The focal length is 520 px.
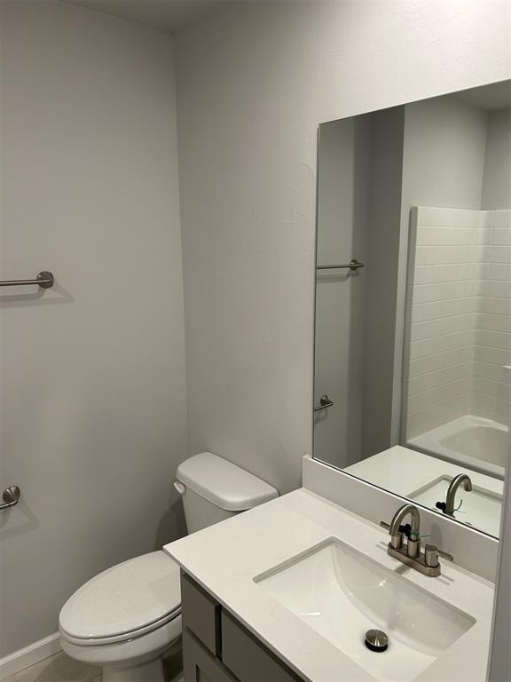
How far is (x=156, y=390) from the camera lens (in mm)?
2182

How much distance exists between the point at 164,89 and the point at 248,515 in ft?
5.25

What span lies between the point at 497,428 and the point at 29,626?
6.00ft

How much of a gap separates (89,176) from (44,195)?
181 millimetres

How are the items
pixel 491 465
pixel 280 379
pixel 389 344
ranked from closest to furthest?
1. pixel 491 465
2. pixel 389 344
3. pixel 280 379

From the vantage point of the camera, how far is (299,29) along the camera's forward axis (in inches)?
59.1

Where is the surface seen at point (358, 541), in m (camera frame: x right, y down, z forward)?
(0.27, 0.53, 1.39)

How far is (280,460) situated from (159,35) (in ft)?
5.38

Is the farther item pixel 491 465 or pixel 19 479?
pixel 19 479

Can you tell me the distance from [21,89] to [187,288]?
901mm

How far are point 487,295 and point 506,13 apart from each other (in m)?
0.57

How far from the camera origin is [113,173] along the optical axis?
1.95m

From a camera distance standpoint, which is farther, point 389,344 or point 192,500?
point 192,500

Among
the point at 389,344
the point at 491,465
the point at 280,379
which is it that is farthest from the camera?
the point at 280,379

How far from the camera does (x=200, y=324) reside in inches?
83.5

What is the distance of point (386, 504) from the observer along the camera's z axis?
4.67 ft

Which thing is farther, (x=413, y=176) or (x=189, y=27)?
(x=189, y=27)

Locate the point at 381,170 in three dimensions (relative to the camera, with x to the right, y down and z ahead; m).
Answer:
(0.34, -0.45, 1.39)

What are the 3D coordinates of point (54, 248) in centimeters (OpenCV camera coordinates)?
(-71, -33, 184)

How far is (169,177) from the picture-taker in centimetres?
209

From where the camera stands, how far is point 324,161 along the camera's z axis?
4.93 feet

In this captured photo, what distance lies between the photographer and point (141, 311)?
2.09m

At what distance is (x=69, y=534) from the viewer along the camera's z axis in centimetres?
202
